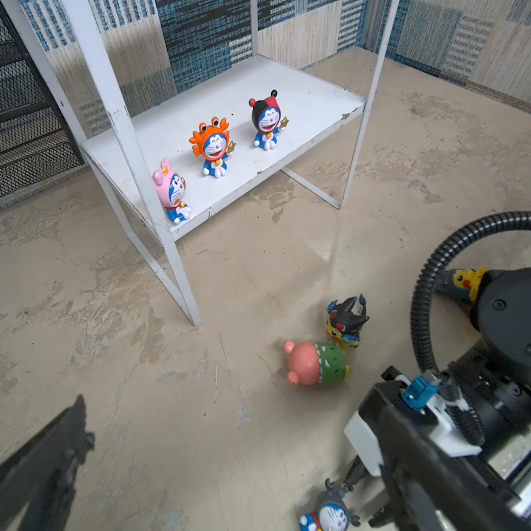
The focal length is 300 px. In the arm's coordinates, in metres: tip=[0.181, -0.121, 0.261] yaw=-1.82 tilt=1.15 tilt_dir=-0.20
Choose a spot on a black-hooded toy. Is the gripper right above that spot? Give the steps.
Black-hooded toy: pixel (266, 115)
Spot straight below the gripper: (259, 484)
Offset right in the picture ≈ 0.031 m
Offset up in the picture ≈ 0.262 m
Picture right, in the arm's axes = (cos(yaw), sin(yaw)) = (cos(-1.82), sin(-1.82)) = (-0.247, -0.969)
Picture up, in the arm's axes = (-sin(yaw), cos(yaw)) = (0.969, -0.247)
Move = offset right × picture right + offset up × picture up = 0.031 × (-0.247, -0.969) + 0.262 × (0.969, -0.247) = (0.246, -0.095) m
New position = tip + move = (0.181, -0.121) + (0.246, -0.095) = (0.427, -0.216) m
Distance to move = √(0.246² + (-0.095)²) = 0.264 m
Lined up (within 0.02 m)? 0.264 ≥ 0.02, so no
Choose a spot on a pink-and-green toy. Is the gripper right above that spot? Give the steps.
Pink-and-green toy: pixel (317, 360)
Spot straight below the gripper: (259, 484)
Offset right in the picture ≈ 0.068 m
Offset up in the picture ≈ 0.096 m
Picture right, in the arm's axes = (cos(yaw), sin(yaw)) = (cos(-1.82), sin(-1.82)) = (-0.247, -0.969)
Picture up, in the arm's axes = (-sin(yaw), cos(yaw)) = (0.969, -0.247)
Move = offset right × picture right + offset up × picture up = 0.068 × (-0.247, -0.969) + 0.096 × (0.969, -0.247) = (0.076, -0.090) m
New position = tip + move = (0.181, -0.121) + (0.076, -0.090) = (0.257, -0.211) m
Distance to move = √(0.076² + (-0.090)²) = 0.118 m
Lined up (within 0.02 m)? 0.118 ≥ 0.02, so no
